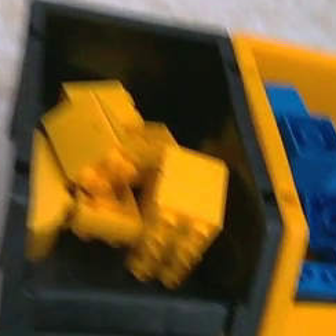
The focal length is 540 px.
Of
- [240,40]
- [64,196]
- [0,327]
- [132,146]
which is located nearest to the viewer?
[0,327]

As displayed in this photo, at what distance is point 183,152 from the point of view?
0.898 feet

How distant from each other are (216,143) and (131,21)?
84 mm

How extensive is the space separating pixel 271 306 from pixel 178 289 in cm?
6.1

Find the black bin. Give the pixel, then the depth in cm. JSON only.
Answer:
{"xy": [104, 317], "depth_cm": 23.3}

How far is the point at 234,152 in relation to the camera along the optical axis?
281 mm

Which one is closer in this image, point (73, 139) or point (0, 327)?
point (0, 327)

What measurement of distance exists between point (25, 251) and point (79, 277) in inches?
2.82

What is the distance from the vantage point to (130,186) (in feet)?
0.97

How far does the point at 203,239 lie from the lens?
255 millimetres

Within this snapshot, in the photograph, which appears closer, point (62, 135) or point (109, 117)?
point (62, 135)

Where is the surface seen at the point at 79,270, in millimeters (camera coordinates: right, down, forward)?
(-47, 55, 284)

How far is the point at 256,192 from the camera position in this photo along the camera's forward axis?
0.842ft

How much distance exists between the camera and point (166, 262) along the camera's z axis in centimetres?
27.7

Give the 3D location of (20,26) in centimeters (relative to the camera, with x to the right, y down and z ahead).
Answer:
(-11.1, -10.6, 39.9)

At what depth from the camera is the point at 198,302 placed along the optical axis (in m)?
0.25

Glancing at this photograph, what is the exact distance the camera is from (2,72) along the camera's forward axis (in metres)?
0.36

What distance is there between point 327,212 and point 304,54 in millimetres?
96
